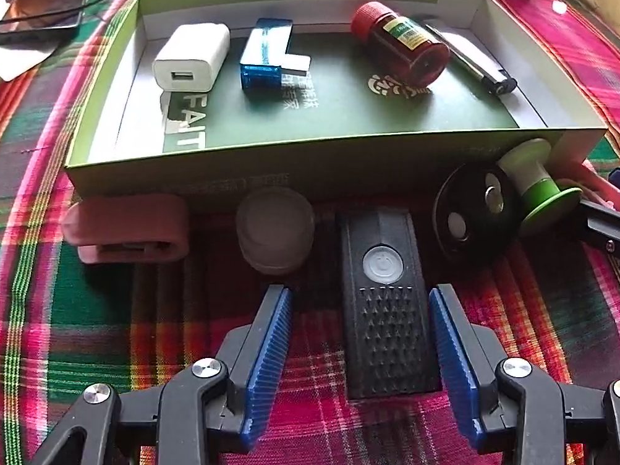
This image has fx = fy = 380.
Sliding the green box at pixel (x=333, y=153) over to the black remote at pixel (x=387, y=302) would move it in the image in this vertical direction: down.
If the robot picked up the pink block at pixel (x=127, y=227), it would carry it to the blue adapter at pixel (x=266, y=61) by moving it to the right in the frame.
Left/right direction to push the white cap at pixel (x=274, y=230) to the red bottle at pixel (x=398, y=44): right.
Along the image's vertical axis, the black remote at pixel (x=387, y=302) is displaced from the black round case at pixel (x=473, y=219) in this direction: down.
Vertical direction in the photo, the white charger at pixel (x=191, y=58) to the pink block at pixel (x=127, y=227): down.
Measured along the camera's axes, the move that sends the white charger at pixel (x=191, y=58) to where the white cap at pixel (x=274, y=230) is comes to 54 millimetres right, 79 millimetres down and 42 millimetres back.
Which way the green box at pixel (x=333, y=153) moves to reach the pink block at pixel (x=127, y=227), left or right in the image: left.
The black remote at pixel (x=387, y=302), when compared with the pink block at pixel (x=127, y=227) in the photo, sits on the right.
